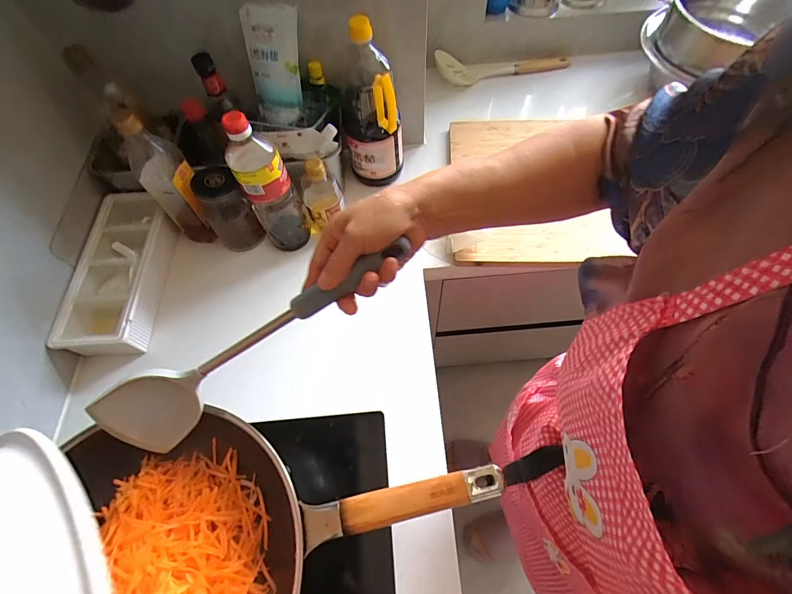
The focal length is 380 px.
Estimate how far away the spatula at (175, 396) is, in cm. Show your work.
Endpoints: (93, 421), (411, 254)
Actual size ~ 35.4 cm
Size in the image = sqrt((411 - 93)**2 + (421 - 254)**2) = 359 px
Depth = focal length * actual size / size in the image = 380 * 35.4 / 359 = 37.5 cm
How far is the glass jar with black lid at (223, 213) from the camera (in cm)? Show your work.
Endpoints: (202, 168), (250, 249)
Actual size ~ 17.9 cm
Size in the image = sqrt((250 - 202)**2 + (249 - 168)**2) = 94 px
Depth = focal length * actual size / size in the image = 380 * 17.9 / 94 = 72.4 cm
